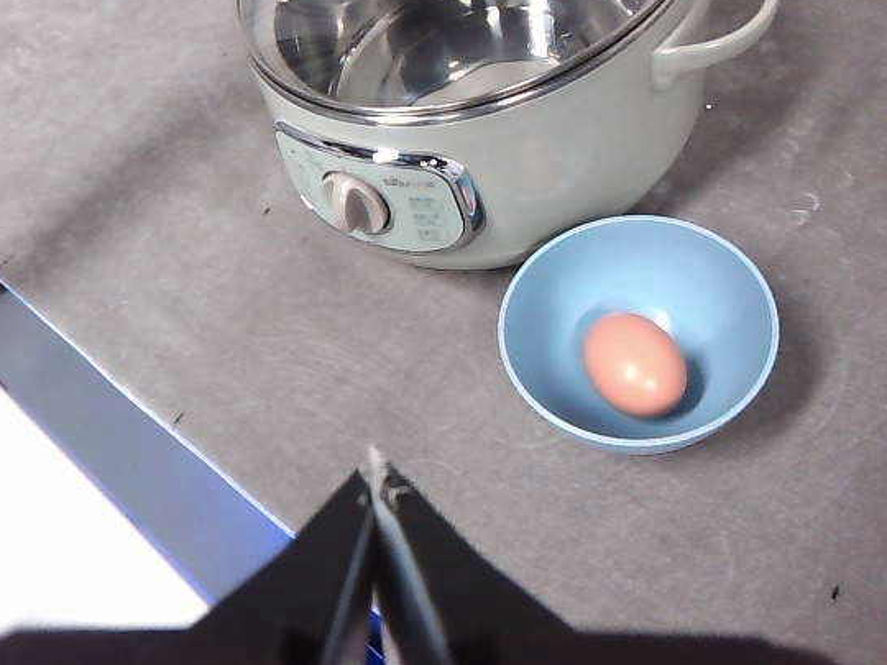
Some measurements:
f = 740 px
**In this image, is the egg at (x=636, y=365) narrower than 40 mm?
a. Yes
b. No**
b

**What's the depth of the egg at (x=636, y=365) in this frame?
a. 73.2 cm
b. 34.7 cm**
b

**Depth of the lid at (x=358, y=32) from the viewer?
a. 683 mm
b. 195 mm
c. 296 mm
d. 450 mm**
d

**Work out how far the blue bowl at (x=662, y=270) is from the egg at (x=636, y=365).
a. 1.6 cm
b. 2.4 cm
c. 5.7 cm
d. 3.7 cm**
c

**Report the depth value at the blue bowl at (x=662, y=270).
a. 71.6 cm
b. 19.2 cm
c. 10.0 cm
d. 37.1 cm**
d

